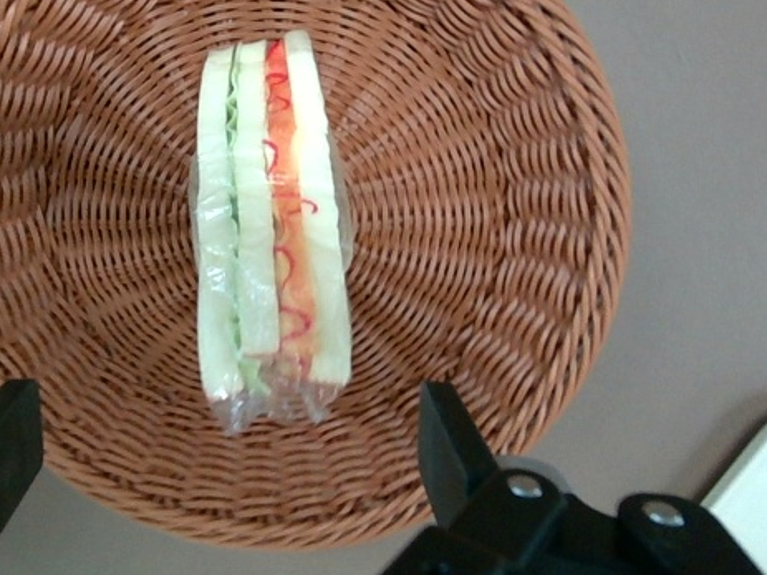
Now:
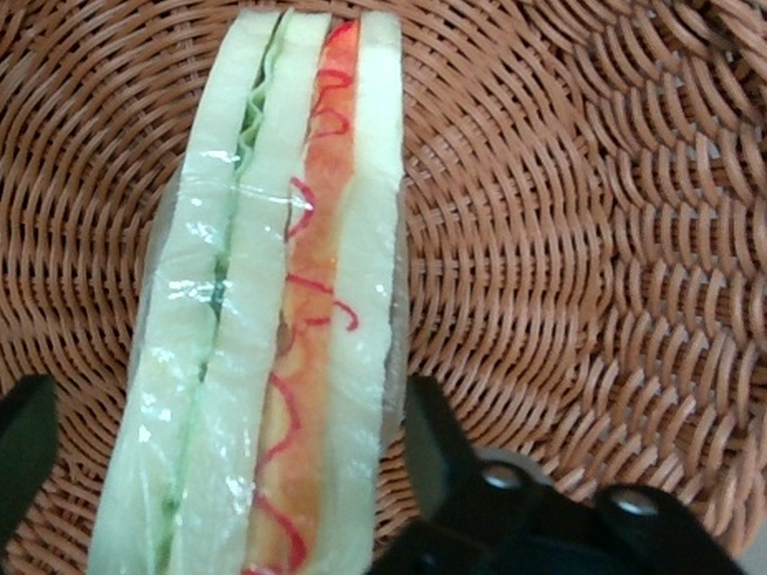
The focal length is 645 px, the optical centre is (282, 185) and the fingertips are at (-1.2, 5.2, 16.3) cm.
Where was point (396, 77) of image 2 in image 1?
[311, 67]
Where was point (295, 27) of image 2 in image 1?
[245, 53]
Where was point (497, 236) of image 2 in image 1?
[413, 154]
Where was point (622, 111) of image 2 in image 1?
[469, 53]
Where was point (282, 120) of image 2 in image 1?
[249, 109]
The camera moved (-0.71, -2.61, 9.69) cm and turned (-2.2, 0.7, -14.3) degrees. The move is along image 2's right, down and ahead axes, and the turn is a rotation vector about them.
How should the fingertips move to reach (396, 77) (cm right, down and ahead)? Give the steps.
Match in image 1: (311, 67)
Lens distortion: small
Without the rotation = (311, 67) rotated by (2.2, -0.7, 14.3) degrees = (335, 52)
Disparity in x = 335 - 396 = -61 px
Pixels from centre = 335 - 282 = 53 px
Depth = (focal length * move right - pixels from centre * move ahead) / disparity = (645 * (-0.71) - 53 * 9.69) / (-61) = (-457.95 - 513.57) / (-61) = -971.52 / (-61) = 15.9 cm
Right of the camera = (x - centre x) * depth / focal length = (396 - 282) * 15.9 / 645 = 2.8 cm
Down from the camera = (y - centre y) * depth / focal length = (77 - 185) * 15.9 / 645 = -2.7 cm
From the fingertips = (right, down, depth) - fingertips = (2.8, -2.7, 15.9) - (-1.2, 5.2, 16.3) = (4.0, -7.9, -0.4) cm
Is that point where the fingertips would close? no
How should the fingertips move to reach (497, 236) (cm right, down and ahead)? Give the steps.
Match in image 1: (413, 154)
Lens distortion: small
Without the rotation = (413, 154) rotated by (2.2, -0.7, 14.3) degrees = (412, 162)
Disparity in x = 412 - 497 = -85 px
Pixels from centre = 412 - 282 = 130 px
Depth = (focal length * move right - pixels from centre * move ahead) / disparity = (645 * (-0.71) - 130 * 9.69) / (-85) = (-457.95 - 1259.7) / (-85) = -1717.65 / (-85) = 20.2 cm
Right of the camera = (x - centre x) * depth / focal length = (497 - 282) * 20.2 / 645 = 6.7 cm
Down from the camera = (y - centre y) * depth / focal length = (236 - 185) * 20.2 / 645 = 1.6 cm
From the fingertips = (right, down, depth) - fingertips = (6.7, 1.6, 20.2) - (-1.2, 5.2, 16.3) = (7.9, -3.6, 3.9) cm
Is that point where the fingertips would close? no
